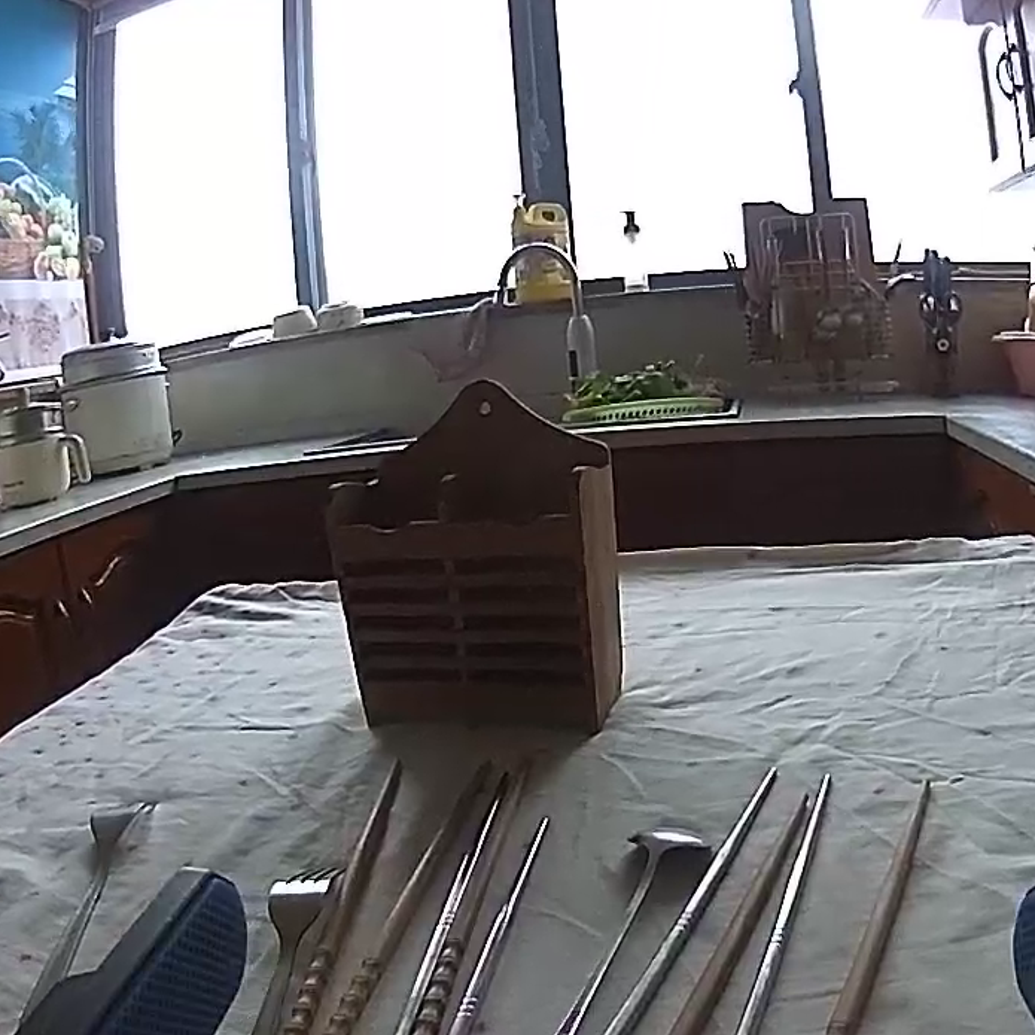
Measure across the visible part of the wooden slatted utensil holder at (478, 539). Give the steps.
Actual span ~ 19.2 cm
Edge pixels: (465, 391), (481, 723)
Apparent span = sqrt((481 - 465)**2 + (723 - 391)**2) = 332 px
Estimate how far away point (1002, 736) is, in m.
0.429
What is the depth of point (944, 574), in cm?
70.4
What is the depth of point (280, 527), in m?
1.631
